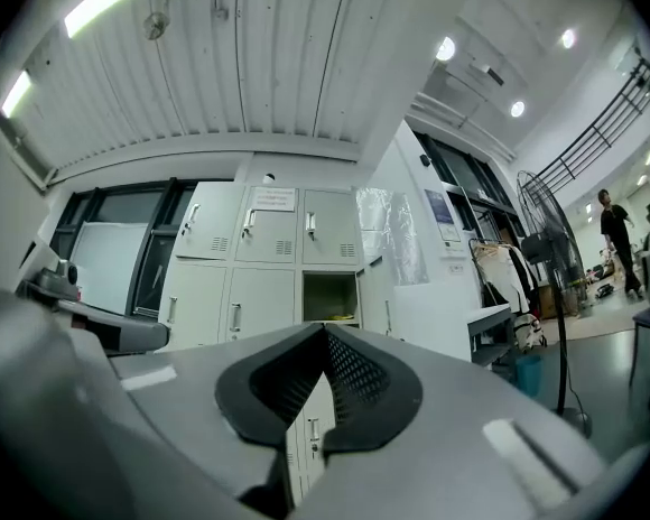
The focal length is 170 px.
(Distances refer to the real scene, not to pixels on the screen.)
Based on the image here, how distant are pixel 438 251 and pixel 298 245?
4.600 ft

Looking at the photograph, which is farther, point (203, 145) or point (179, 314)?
point (203, 145)

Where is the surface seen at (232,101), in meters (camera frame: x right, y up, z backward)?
(-0.879, 1.456, -1.079)

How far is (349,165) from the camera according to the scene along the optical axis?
1.621m

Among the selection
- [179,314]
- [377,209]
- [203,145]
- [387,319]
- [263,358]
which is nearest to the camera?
[263,358]

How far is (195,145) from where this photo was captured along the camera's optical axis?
1.294 m

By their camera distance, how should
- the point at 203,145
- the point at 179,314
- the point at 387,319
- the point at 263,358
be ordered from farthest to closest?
the point at 203,145 > the point at 179,314 > the point at 387,319 > the point at 263,358

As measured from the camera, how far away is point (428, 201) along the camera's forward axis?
166.1 cm

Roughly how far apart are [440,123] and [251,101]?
4.187 meters

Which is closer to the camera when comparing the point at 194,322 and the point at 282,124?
the point at 194,322

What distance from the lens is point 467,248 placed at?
5.076ft

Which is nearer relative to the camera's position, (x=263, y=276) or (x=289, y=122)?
(x=263, y=276)

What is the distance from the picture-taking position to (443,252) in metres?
1.452

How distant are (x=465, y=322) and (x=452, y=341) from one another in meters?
0.143

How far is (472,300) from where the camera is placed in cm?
134.2

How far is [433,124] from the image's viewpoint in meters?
2.695

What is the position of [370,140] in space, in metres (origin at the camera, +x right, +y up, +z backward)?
(0.422, 1.108, -1.328)

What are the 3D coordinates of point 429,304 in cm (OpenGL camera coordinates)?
(47.6, -20.9, -69.2)

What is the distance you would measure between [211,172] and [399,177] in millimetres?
2130

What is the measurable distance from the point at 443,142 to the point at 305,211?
14.915 ft

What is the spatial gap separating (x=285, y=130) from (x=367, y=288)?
5.749 feet

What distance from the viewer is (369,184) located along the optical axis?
157.1 cm

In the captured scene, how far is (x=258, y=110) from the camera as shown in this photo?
1.211 m
